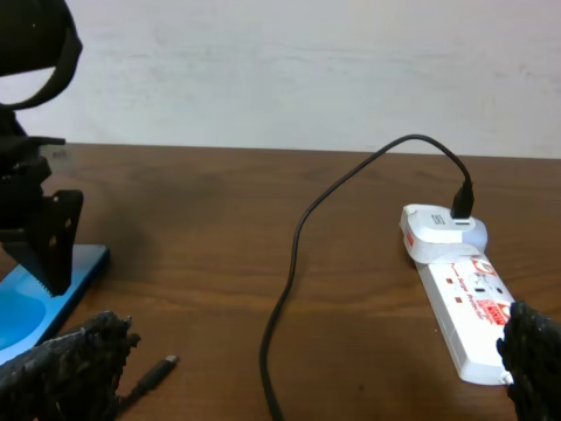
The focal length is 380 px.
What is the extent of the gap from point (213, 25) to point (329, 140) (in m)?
0.24

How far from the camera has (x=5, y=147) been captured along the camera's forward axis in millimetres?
282

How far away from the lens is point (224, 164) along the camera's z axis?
584mm

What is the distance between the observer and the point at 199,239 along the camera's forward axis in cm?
42.0

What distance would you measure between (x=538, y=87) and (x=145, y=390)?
2.098ft

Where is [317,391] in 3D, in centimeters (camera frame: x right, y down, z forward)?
(2.6, 12.6, 26.3)

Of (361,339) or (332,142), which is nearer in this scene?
(361,339)

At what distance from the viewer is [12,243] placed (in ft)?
0.81

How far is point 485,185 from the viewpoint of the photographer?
522 mm

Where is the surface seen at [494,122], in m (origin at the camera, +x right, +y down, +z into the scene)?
(0.341, -0.140, 0.577)

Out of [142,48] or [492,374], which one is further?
[142,48]

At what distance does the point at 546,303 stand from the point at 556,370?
1.053 ft

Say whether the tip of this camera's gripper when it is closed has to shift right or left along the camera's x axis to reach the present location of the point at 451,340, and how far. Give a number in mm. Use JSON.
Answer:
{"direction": "right", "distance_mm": 126}

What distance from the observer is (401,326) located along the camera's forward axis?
30.8 cm

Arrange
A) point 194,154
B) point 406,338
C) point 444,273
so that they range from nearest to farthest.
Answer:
point 406,338 < point 444,273 < point 194,154

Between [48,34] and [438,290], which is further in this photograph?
[438,290]

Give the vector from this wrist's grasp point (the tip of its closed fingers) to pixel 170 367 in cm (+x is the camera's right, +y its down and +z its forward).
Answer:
(-8.6, 8.0, 18.6)

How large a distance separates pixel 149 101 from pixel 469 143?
0.51m

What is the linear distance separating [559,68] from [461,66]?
14.8cm

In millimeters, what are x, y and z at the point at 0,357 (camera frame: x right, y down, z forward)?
(-199, 105, 282)

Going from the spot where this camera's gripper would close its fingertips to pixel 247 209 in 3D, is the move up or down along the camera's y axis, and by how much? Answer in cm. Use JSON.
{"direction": "up", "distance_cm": 3.5}

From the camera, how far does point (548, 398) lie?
77 millimetres

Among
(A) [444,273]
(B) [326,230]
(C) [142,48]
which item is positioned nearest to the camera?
(A) [444,273]

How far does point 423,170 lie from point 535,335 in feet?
1.71

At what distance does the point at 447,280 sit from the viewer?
0.32m

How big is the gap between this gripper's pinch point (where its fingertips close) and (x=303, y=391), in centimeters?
19.2

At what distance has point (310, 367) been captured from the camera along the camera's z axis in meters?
0.28
